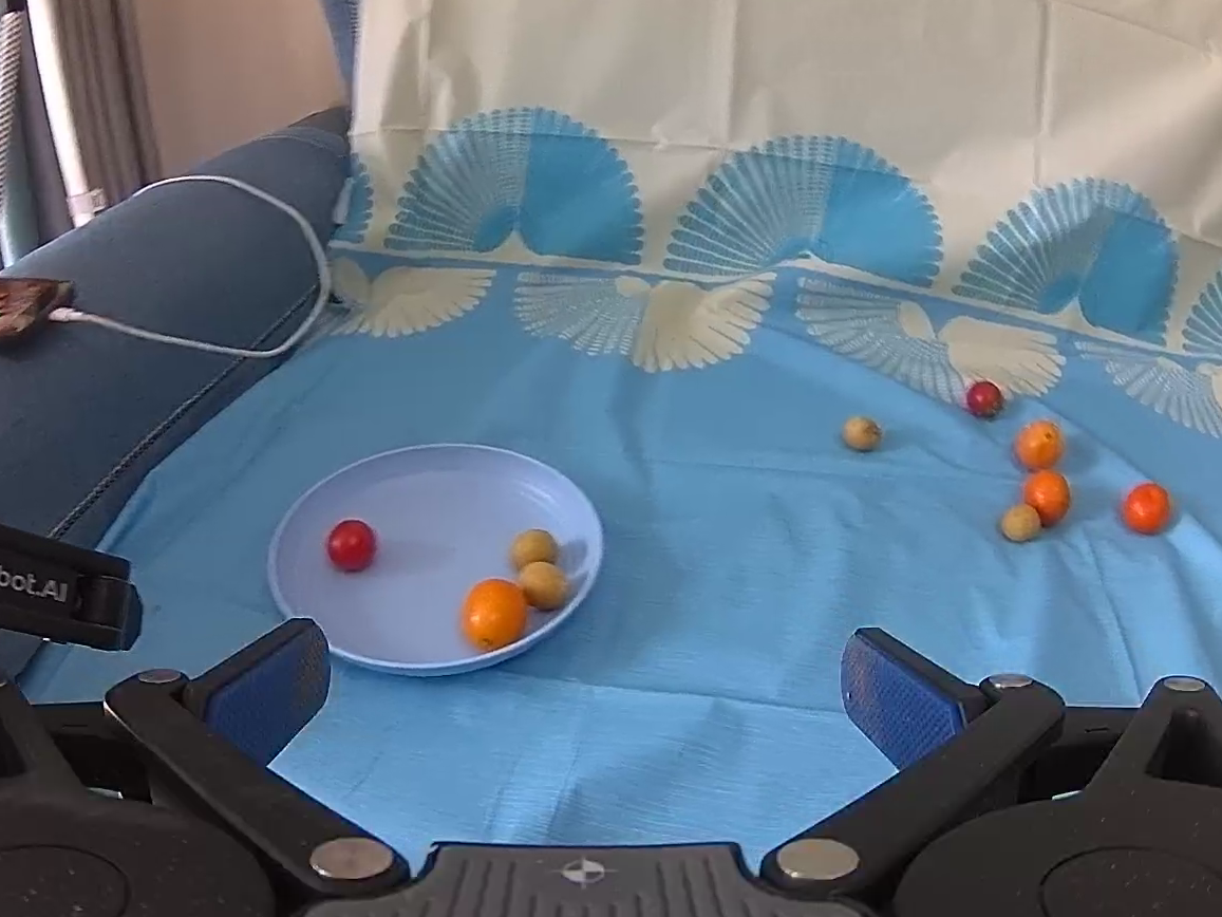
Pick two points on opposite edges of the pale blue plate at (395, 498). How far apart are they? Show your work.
True size ≈ 19.1 cm
Opposite edges: (267, 560), (603, 560)
Size in the image = 603 - 267 = 336 px
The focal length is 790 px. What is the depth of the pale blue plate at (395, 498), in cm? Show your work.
Depth = focal length · true size / size in the image = 790 · 19.1 / 336 = 44.9 cm
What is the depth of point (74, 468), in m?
0.43
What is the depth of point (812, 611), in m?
0.42
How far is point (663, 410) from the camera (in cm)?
59.1
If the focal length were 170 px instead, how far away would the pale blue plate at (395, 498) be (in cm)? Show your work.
Depth = focal length · true size / size in the image = 170 · 19.1 / 336 = 9.7 cm
